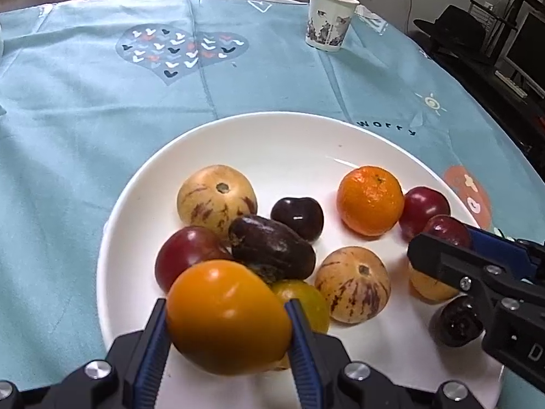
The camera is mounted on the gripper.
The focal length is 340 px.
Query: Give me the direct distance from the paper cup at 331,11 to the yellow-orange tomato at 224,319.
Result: That's roughly 441 millimeters.
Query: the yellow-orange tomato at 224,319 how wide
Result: Something like 41 millimeters.
